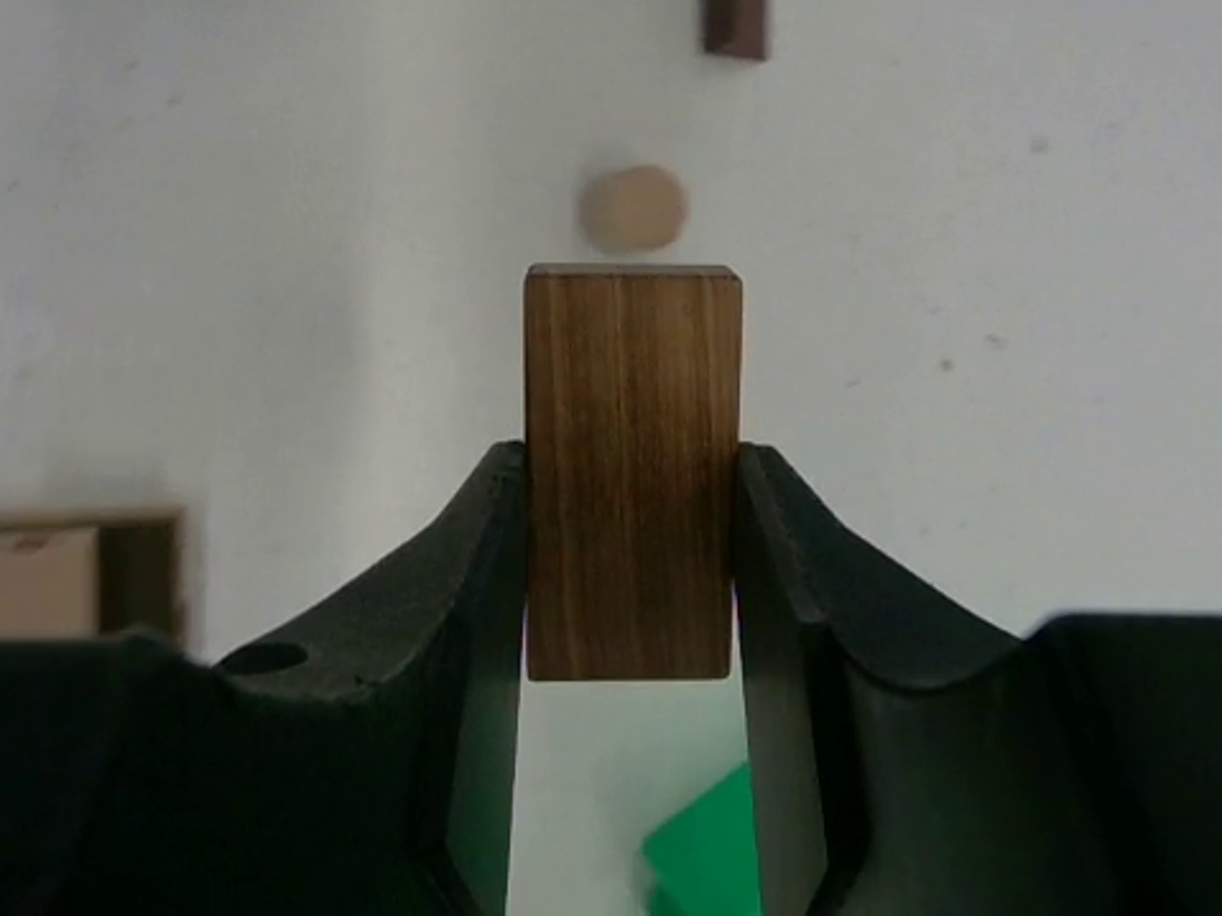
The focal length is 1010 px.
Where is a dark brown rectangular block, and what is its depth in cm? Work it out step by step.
Pixel: (633, 361)
Endpoints: (633, 266), (633, 677)
Span in pixels = 677 - 266 = 411 px
True span ≈ 5.8 cm
Distance from the camera = focal length · true span / span in pixels = 1010 · 5.8 / 411 = 14.3 cm
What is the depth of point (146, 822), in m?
0.031
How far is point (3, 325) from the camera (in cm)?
29.7
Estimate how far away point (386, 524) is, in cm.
34.0
